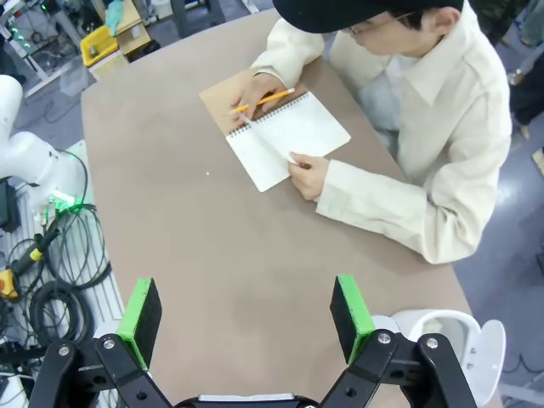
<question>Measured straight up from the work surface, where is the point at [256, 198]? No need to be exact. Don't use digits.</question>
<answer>Zero millimetres.</answer>
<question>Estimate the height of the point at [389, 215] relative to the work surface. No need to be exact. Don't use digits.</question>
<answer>Fifty-eight millimetres.</answer>
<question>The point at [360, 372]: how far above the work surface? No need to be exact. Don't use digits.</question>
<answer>Four hundred forty-nine millimetres.</answer>
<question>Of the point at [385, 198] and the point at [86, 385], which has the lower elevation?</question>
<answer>The point at [385, 198].</answer>
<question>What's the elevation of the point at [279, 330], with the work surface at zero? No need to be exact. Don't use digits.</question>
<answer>Zero millimetres.</answer>
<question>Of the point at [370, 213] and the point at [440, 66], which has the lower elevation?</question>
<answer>The point at [370, 213].</answer>
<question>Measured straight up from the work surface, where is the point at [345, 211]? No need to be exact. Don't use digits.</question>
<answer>Thirty-nine millimetres.</answer>
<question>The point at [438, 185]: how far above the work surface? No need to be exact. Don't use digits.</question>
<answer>Sixty-six millimetres.</answer>
